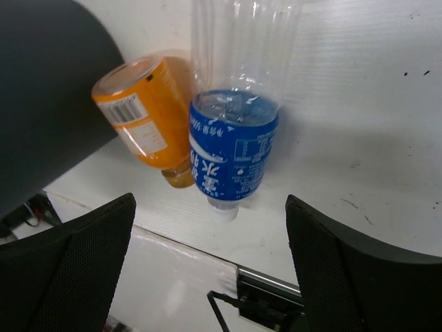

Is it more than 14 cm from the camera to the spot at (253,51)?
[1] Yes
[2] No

[1] Yes

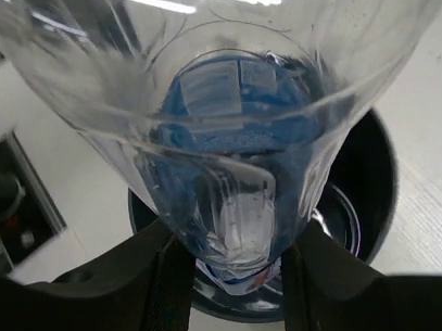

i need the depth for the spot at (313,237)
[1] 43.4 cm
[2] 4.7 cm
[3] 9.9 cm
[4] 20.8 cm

[3] 9.9 cm

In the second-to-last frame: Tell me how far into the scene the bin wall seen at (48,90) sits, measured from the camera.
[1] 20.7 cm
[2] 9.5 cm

[1] 20.7 cm

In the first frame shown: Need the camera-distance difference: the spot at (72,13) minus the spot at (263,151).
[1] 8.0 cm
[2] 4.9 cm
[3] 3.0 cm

[2] 4.9 cm

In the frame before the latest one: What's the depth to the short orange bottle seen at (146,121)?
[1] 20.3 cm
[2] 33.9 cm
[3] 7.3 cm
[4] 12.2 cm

[1] 20.3 cm

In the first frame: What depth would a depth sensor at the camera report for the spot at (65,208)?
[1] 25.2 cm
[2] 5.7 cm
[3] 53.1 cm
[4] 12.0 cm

[3] 53.1 cm

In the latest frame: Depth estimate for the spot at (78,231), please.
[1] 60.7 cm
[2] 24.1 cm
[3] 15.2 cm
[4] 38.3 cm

[1] 60.7 cm

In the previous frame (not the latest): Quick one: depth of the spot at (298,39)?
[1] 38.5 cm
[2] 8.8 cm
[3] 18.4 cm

[3] 18.4 cm

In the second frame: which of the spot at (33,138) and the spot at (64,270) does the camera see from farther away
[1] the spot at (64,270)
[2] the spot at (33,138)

[2] the spot at (33,138)

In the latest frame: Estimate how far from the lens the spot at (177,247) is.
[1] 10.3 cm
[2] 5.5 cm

[1] 10.3 cm

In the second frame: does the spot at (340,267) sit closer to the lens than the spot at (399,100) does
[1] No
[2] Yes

[2] Yes

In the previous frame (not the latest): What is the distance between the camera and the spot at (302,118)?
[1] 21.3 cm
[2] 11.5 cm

[1] 21.3 cm

